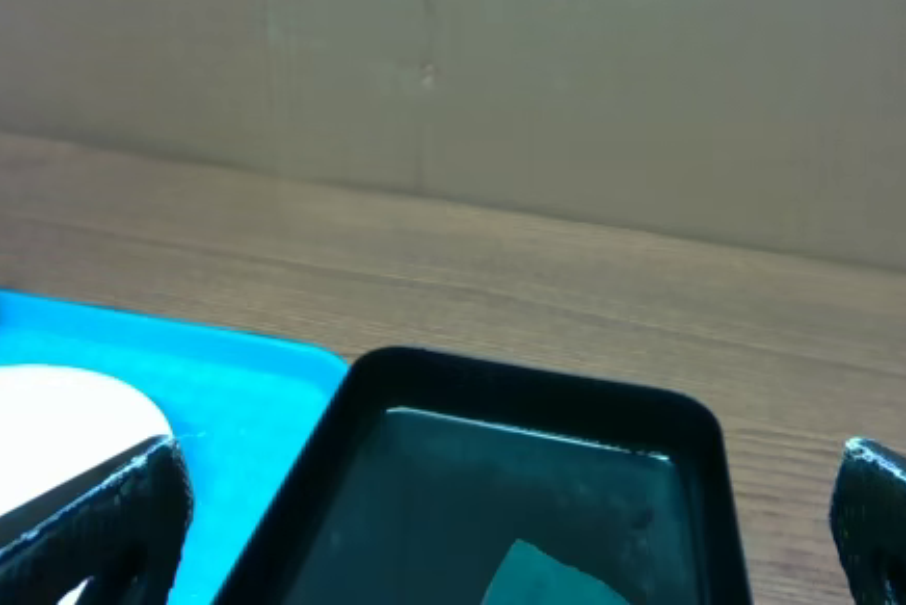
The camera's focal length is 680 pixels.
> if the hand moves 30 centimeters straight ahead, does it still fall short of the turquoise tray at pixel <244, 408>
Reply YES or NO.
NO
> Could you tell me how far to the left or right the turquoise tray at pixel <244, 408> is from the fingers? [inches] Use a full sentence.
The lateral offset of the turquoise tray at pixel <244, 408> from the gripper fingertips is 5.7 inches left.
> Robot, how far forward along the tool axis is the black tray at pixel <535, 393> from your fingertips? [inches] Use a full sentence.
The approach depth from the fingertips to the black tray at pixel <535, 393> is about 8.6 inches.
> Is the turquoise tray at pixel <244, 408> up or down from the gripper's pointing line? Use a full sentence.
To aim directly at the turquoise tray at pixel <244, 408>, the end effector must shift, in its own frame, down.
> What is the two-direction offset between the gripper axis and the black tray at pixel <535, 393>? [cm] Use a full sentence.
To center the black tray at pixel <535, 393> on the tool axis, the gripper moves 1.3 centimeters right and 15.8 centimeters down.
